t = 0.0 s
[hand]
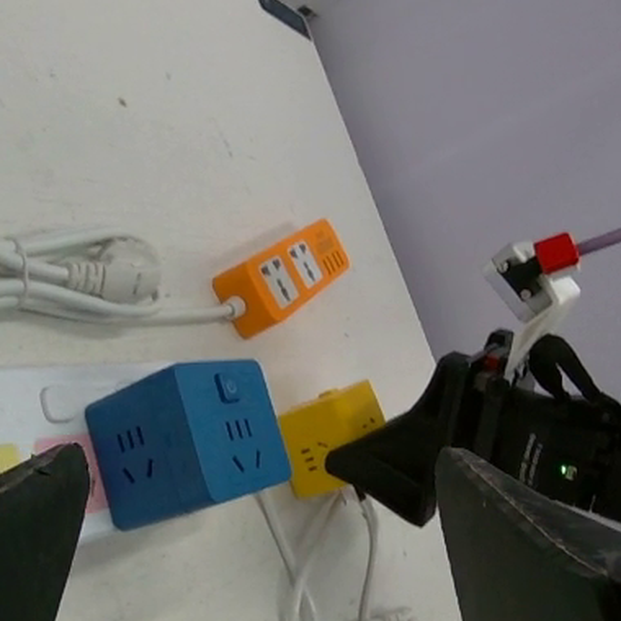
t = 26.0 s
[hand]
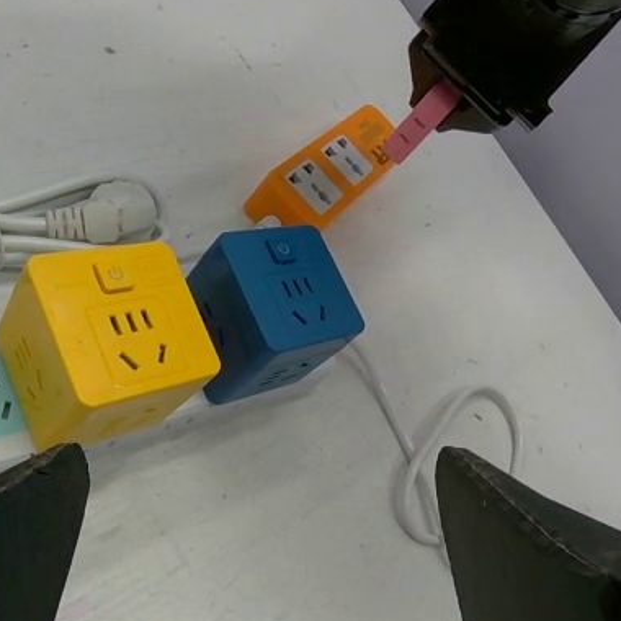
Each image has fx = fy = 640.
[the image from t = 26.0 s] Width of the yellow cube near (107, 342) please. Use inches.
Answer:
3.1
